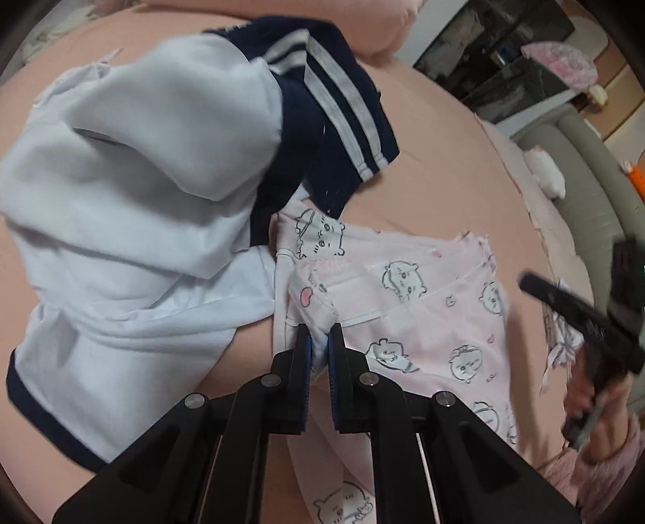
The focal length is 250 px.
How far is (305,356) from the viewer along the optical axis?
0.09 meters

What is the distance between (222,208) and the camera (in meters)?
0.10

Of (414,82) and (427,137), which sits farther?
(414,82)

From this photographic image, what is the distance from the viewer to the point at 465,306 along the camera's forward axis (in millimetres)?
188

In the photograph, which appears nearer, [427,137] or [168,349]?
[168,349]

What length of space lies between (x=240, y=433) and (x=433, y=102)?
74.8 cm

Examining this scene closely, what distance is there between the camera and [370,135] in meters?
0.18

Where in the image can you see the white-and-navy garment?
[141,181]

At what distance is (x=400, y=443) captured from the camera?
0.04m

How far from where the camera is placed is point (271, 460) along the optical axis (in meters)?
0.10

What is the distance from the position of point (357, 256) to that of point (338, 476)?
0.467 ft

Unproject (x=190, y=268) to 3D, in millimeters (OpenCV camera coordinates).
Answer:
(-54, 1, 95)

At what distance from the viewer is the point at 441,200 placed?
10.54 inches

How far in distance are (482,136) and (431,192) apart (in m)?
0.68

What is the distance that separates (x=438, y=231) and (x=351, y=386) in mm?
215

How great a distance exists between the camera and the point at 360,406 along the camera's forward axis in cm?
6.5

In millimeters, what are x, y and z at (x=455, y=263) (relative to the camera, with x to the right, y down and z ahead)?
(130, -2, 208)

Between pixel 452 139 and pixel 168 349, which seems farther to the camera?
pixel 452 139

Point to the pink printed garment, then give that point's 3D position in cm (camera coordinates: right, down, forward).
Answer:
(423, 322), at (7.3, 3.9, 15.8)
